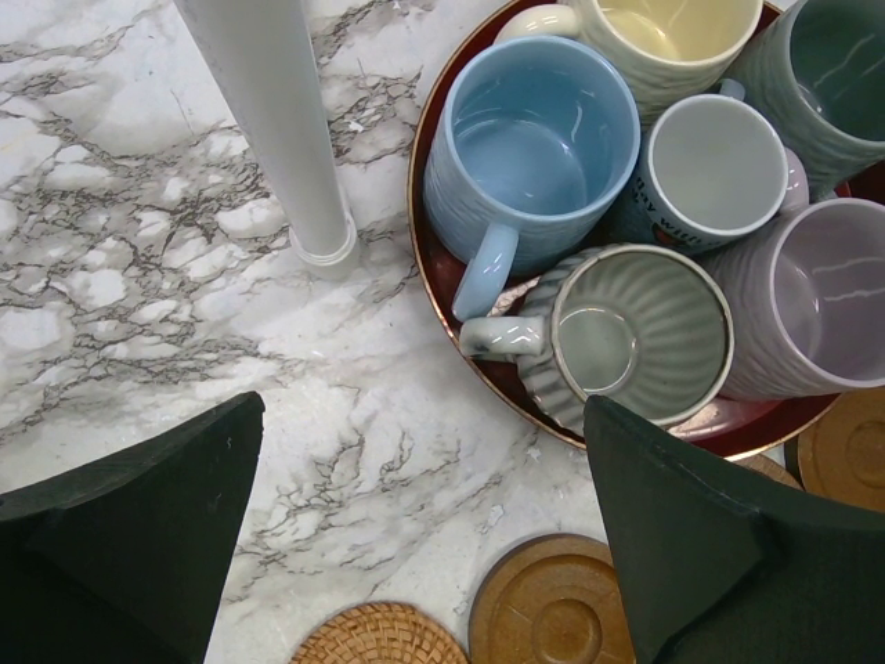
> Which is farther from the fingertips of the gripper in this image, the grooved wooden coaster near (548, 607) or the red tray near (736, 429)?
The red tray
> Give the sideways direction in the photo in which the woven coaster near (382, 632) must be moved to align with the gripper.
Right
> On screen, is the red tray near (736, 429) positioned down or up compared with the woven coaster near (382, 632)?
Up
